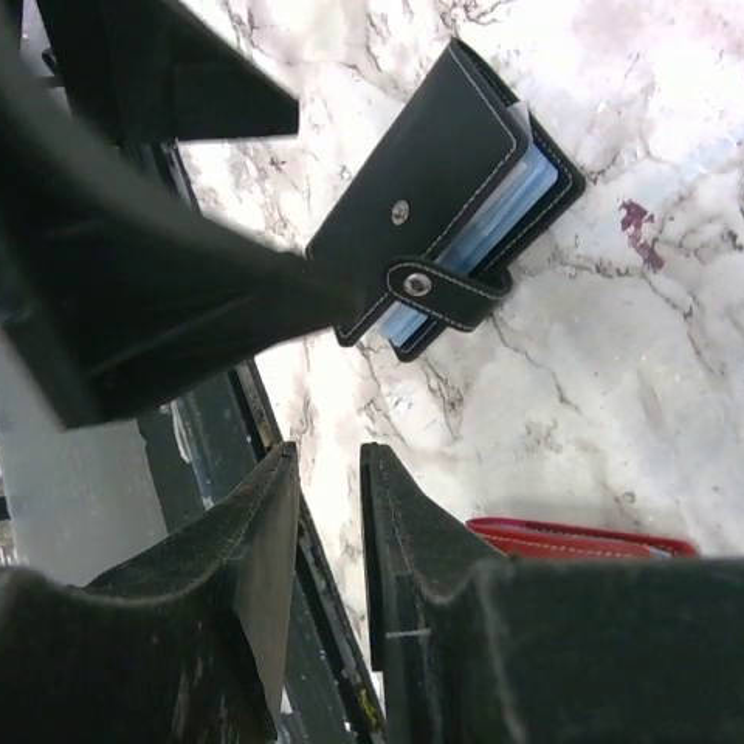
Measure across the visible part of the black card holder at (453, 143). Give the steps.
Physical size ~ 10.5 cm
Edges: (350, 344), (514, 119)
Apparent size = sqrt((514 - 350)**2 + (344 - 119)**2) = 278 px
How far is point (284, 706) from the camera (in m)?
0.35
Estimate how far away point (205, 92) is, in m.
0.21
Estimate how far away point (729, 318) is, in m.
0.18
